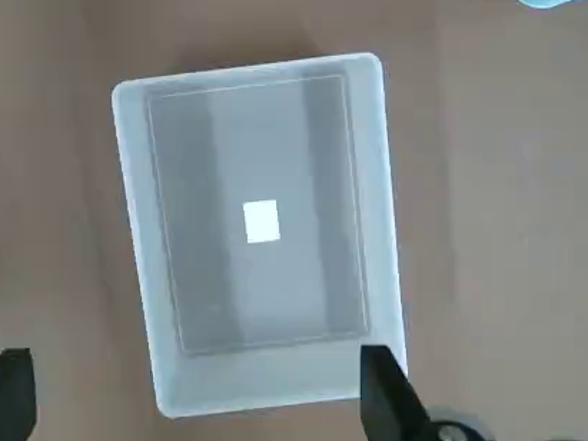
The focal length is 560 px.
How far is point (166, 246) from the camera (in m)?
0.607
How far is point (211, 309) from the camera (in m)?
0.616
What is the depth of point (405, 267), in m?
0.606
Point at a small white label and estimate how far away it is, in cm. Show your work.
Pixel: (261, 214)
Endpoints: (259, 200), (263, 240)
Size in the image = √((263 − 259)² + (240 − 200)²) = 40 px
Actual size ≈ 4.4 cm
Depth = focal length × actual size / size in the image = 560 × 4.4 / 40 = 61.6 cm
